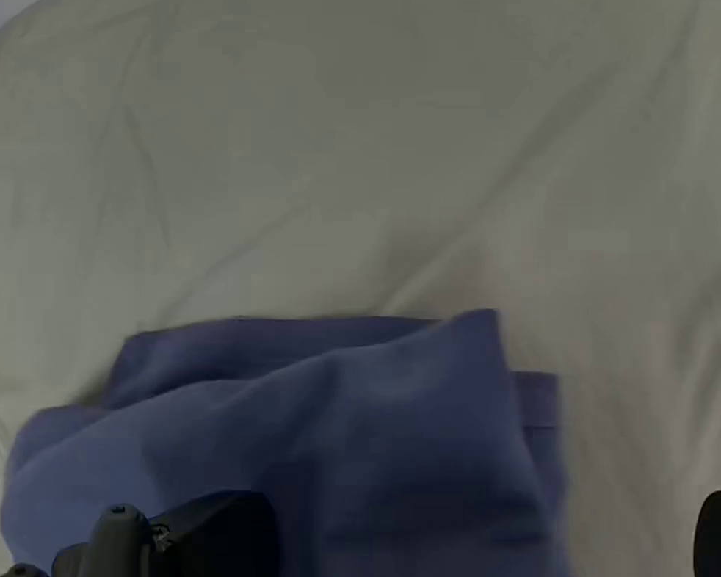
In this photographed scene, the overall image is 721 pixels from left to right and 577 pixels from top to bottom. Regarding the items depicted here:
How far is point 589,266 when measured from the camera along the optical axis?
0.17 m

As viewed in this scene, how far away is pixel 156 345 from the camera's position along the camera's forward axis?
19.2 centimetres

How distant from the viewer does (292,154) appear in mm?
225

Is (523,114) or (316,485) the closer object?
(316,485)

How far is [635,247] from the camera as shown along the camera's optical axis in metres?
0.17

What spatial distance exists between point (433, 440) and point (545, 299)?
3.17 inches

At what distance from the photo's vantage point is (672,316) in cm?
15.9

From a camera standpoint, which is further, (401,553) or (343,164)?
(343,164)

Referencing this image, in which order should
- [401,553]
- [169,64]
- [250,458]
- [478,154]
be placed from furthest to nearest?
[169,64] > [478,154] > [250,458] > [401,553]

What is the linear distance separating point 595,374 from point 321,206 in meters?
0.15

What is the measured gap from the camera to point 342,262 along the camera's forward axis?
0.632ft

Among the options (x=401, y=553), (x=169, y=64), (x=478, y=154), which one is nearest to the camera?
(x=401, y=553)

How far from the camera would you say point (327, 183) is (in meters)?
0.21

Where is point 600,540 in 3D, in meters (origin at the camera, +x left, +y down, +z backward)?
(-0.095, 0.110, -0.134)

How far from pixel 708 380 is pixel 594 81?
8.03 inches

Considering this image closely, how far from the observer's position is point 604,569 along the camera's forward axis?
130 millimetres

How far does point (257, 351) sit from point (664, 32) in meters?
0.39

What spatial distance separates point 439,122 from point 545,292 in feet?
0.37

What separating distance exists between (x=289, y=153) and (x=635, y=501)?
0.804 ft

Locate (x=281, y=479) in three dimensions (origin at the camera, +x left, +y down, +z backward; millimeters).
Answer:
(35, 74, -155)

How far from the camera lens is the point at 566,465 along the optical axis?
0.480ft

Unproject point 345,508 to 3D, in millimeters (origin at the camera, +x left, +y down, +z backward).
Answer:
(10, 82, -145)
